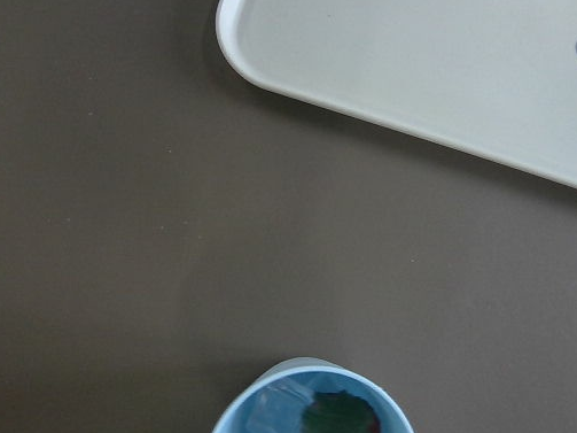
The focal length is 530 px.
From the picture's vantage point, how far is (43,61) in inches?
10.80

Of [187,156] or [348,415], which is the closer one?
[348,415]

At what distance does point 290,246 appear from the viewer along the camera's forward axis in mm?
273

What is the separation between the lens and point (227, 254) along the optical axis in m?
0.271

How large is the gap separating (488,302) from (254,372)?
4.92 inches

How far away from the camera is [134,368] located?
0.265 meters

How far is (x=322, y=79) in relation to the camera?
0.278 meters

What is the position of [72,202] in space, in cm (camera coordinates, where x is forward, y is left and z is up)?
(27.0, 10.8, 0.7)

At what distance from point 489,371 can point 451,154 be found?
11.4 centimetres

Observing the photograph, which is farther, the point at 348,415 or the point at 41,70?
the point at 41,70

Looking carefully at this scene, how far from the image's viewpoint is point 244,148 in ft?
0.904

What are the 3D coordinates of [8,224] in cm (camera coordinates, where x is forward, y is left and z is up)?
(26.8, 13.9, -0.4)

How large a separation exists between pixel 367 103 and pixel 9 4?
0.632ft

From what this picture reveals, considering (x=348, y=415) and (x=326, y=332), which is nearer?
(x=348, y=415)

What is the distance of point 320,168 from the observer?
27.7cm

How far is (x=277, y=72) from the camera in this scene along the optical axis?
0.908ft

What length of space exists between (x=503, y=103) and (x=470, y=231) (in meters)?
0.071

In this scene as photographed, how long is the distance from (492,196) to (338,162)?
8.3cm

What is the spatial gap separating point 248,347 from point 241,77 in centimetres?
13.8

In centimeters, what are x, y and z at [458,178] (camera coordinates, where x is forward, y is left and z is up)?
(27.9, -9.0, 2.0)

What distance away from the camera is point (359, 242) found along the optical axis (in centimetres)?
27.5
